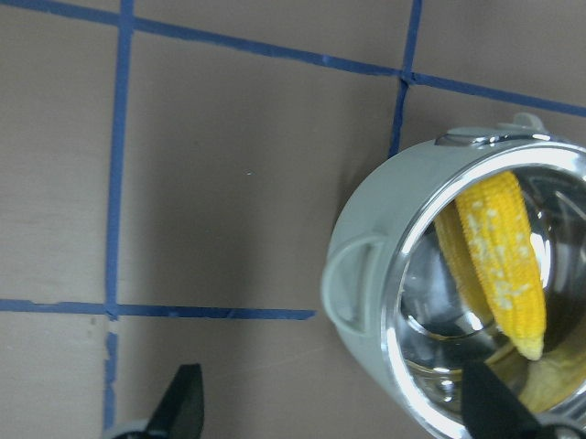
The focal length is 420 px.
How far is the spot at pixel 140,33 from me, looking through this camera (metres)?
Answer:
approx. 0.348 m
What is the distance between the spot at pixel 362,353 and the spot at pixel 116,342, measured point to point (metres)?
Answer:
approx. 0.218 m
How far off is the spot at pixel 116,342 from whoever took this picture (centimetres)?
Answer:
approx. 38.1 cm
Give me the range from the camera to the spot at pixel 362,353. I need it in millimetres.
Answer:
approx. 346 mm
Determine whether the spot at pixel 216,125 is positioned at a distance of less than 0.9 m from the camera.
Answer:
yes
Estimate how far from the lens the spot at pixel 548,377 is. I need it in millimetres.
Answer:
approx. 367 mm
